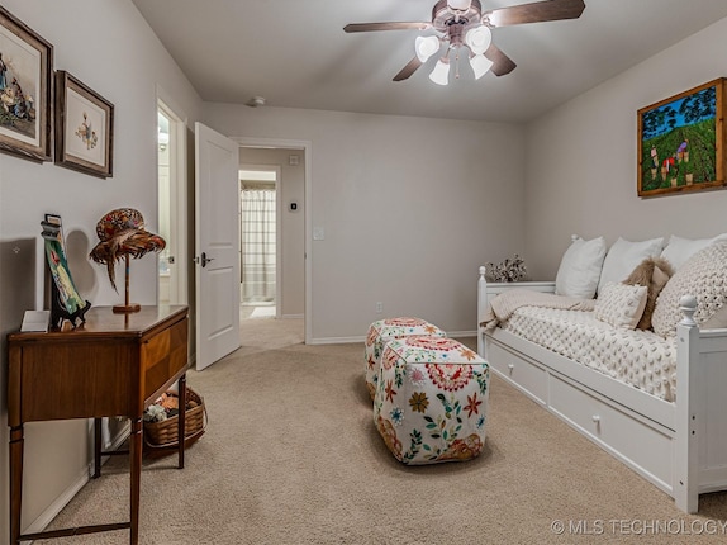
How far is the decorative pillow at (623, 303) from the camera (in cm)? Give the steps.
Endpoints: (594, 305), (645, 305)
Physical span ≈ 28.7 cm
Apparent span = 645 - 594 = 51 px
Focal length ≈ 450 px
Distance from the camera = focal length × physical span / apparent span = 450 × 28.7 / 51 = 253.2 cm
